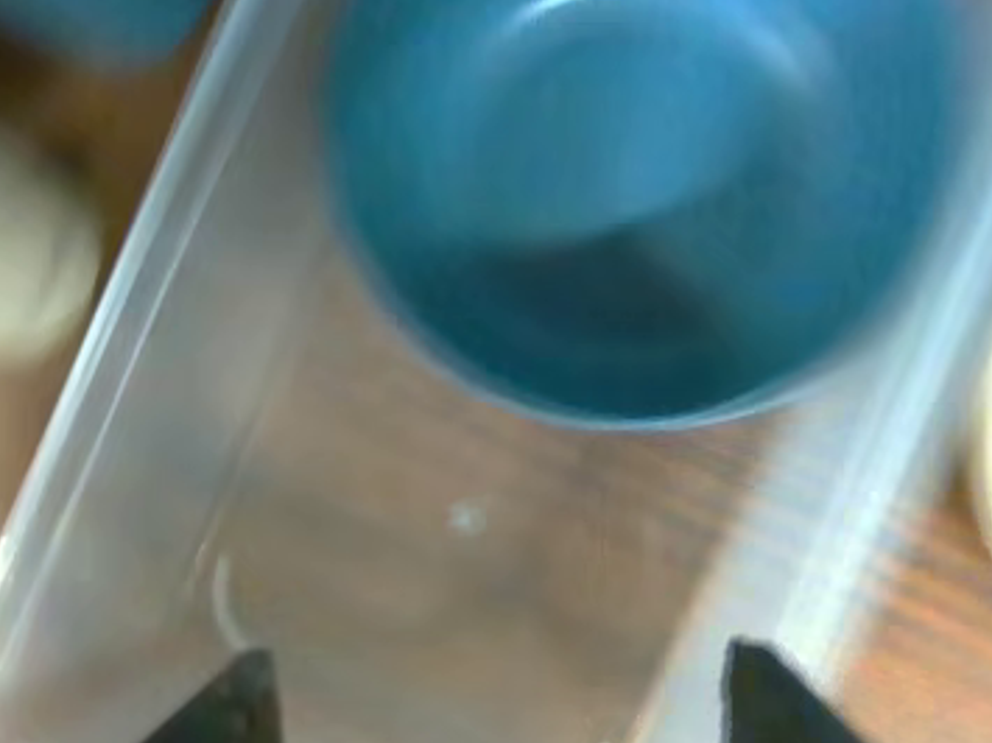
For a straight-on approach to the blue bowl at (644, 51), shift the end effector 5.3 cm right and 4.1 cm up.
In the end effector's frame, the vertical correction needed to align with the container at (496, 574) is 11.8 cm down.
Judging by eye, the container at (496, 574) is 30.3 cm from the camera.
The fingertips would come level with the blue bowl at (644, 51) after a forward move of 24.3 cm.
